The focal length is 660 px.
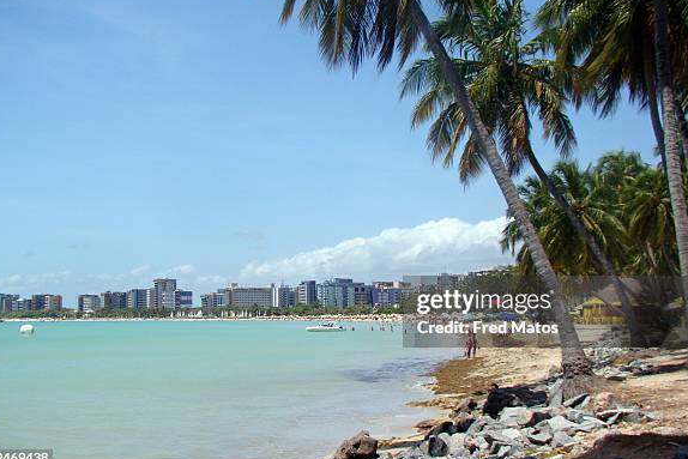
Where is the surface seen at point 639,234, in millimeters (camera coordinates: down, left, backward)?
(222, -13606, -30696)

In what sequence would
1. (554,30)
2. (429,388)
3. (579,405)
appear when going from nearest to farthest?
(579,405) → (554,30) → (429,388)

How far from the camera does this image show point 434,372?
2880 centimetres

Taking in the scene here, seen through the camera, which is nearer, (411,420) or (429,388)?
(411,420)

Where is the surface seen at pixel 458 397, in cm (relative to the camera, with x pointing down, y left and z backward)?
(483, -329, -1913)

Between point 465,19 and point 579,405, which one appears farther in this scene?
point 465,19

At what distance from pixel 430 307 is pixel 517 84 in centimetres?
1481

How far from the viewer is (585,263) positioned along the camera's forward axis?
31295 mm

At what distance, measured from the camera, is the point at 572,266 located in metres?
31.9

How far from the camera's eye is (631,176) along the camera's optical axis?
1445 inches

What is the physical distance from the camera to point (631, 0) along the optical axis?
49.2 ft

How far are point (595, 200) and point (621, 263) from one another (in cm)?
454

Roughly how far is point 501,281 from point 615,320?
62.4ft

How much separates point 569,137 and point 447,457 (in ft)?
46.5

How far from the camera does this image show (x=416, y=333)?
5409 cm

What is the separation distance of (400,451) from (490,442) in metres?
2.52

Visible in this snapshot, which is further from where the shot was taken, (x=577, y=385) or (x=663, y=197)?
(x=663, y=197)

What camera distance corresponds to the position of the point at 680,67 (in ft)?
52.2

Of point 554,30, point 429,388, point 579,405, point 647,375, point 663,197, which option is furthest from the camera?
point 663,197

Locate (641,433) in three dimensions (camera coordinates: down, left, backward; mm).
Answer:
(2467, -3606, -8069)

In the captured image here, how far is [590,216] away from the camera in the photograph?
29.5 metres

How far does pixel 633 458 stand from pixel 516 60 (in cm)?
1373

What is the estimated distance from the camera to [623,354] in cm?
2001
